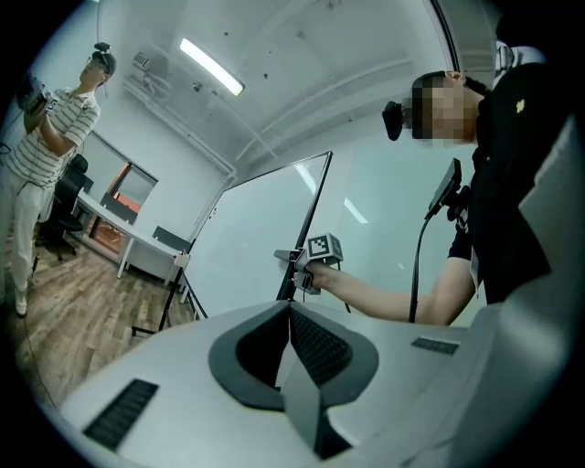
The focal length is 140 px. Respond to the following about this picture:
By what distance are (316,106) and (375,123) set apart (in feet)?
3.01

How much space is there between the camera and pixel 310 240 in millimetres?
365

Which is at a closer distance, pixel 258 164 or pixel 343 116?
pixel 343 116

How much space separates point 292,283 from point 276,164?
2575 millimetres

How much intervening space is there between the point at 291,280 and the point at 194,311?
87.80 inches

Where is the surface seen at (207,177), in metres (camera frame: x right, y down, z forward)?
(-1.776, -1.176, 2.592)

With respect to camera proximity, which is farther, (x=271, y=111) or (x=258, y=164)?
(x=258, y=164)

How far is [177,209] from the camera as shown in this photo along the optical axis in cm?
219.1

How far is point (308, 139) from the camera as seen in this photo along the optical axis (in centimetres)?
219.8

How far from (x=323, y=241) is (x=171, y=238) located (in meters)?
2.81

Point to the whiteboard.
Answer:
(252, 238)

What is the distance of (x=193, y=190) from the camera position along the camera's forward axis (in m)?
2.39

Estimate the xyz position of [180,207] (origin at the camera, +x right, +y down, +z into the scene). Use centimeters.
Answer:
(-212.5, -49.3, 222.9)

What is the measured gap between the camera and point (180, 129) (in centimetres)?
187.3

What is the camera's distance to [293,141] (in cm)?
234.9

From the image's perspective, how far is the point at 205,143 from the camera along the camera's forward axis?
2.20 metres

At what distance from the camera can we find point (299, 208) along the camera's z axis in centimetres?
50.4
